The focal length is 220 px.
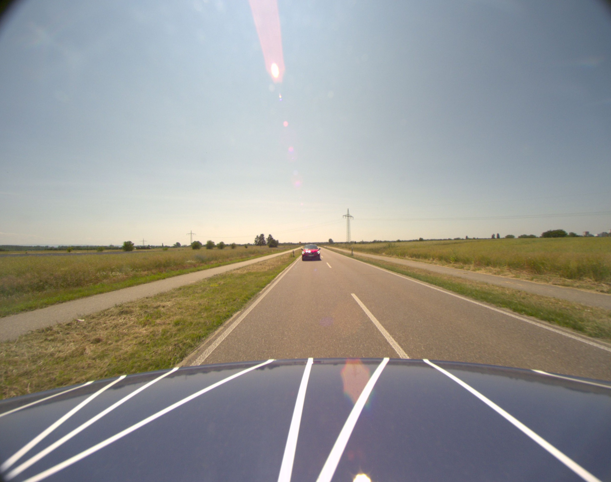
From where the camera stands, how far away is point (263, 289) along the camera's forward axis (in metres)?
8.67

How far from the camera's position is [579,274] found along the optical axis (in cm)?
1038

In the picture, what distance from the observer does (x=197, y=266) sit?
1923 cm

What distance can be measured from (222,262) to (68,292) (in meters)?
14.6

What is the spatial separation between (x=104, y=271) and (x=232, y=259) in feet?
49.3

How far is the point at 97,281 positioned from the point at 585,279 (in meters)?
22.2

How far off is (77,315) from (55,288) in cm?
422

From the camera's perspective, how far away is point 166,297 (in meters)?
8.42

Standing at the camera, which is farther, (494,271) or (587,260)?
(494,271)

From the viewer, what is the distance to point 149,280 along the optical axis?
12.4m

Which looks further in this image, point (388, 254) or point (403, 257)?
point (388, 254)

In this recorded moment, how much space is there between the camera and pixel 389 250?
33.2m

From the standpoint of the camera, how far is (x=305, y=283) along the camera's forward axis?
970 cm

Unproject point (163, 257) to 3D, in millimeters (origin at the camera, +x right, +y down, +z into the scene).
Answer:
(-10555, 1274, 16943)

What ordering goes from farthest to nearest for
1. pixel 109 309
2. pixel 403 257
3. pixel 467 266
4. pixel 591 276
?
pixel 403 257
pixel 467 266
pixel 591 276
pixel 109 309

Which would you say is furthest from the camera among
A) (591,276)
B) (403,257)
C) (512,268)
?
(403,257)

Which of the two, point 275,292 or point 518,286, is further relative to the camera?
point 518,286

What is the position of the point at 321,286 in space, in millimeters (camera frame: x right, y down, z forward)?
(651, 1830, 8939)

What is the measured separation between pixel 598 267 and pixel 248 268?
18415mm

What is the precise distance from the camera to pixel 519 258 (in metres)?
12.5

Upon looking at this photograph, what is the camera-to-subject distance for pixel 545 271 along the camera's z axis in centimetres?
1092

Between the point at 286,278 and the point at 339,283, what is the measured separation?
3.08 meters

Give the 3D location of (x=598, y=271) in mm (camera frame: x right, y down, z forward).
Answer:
(11918, 1246, 8762)
